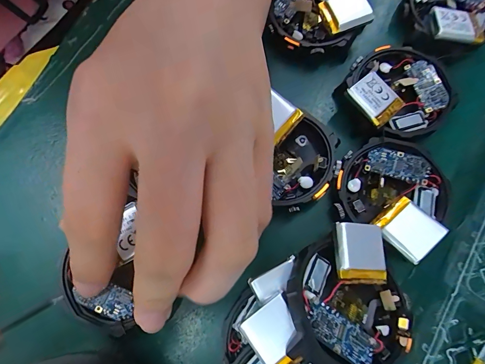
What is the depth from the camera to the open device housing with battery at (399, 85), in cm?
14.3
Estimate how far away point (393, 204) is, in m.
0.123
